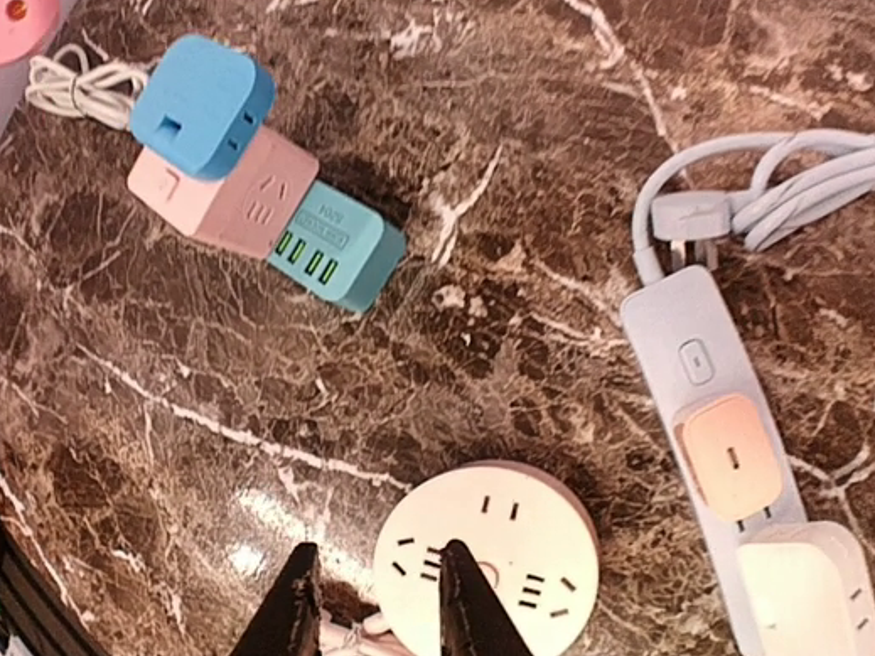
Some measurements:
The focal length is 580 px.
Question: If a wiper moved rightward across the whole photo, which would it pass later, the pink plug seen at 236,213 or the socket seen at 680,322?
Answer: The socket.

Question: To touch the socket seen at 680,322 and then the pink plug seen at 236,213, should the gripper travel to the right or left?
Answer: Left.

